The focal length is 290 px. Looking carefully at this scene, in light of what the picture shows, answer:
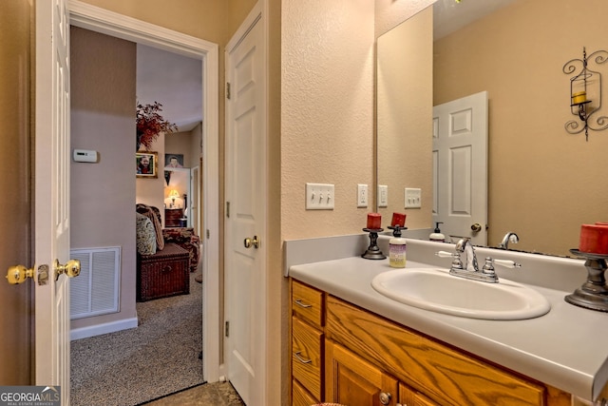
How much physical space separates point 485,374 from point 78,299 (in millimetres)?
2850

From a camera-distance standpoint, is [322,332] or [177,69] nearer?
[322,332]

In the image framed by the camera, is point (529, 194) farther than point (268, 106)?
No

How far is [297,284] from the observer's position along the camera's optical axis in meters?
1.23

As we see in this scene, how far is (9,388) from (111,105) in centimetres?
214

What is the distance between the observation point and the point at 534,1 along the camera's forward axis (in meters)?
1.05

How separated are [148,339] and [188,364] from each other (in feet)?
1.88

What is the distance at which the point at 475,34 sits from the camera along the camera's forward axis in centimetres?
124

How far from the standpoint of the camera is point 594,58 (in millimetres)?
902

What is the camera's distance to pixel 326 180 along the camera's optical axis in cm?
142

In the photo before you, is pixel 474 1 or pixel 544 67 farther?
pixel 474 1

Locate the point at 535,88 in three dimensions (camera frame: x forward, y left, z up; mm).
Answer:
(1032, -829, 408)

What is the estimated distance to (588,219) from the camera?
2.98 ft

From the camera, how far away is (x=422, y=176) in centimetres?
146

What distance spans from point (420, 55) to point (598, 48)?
72 centimetres

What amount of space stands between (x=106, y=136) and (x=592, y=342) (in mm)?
3004

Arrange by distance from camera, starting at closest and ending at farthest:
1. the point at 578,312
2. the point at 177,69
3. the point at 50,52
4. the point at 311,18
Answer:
the point at 578,312 → the point at 50,52 → the point at 311,18 → the point at 177,69

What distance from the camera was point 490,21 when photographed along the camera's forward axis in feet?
3.84

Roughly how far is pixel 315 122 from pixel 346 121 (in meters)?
0.21

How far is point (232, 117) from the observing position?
5.93 feet

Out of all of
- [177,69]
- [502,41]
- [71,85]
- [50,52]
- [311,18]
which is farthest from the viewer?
[177,69]

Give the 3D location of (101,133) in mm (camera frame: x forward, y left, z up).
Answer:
(2383, 1678, 574)

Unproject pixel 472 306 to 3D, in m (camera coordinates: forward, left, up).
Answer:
(0.98, -0.57, -0.35)
